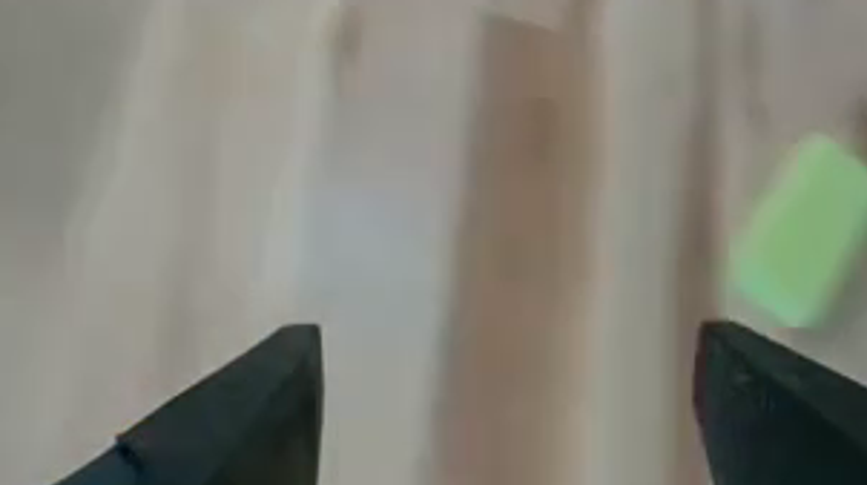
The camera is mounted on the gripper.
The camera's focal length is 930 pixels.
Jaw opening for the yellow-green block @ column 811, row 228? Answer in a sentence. The estimated width of the yellow-green block @ column 811, row 228 is 1.5 inches.
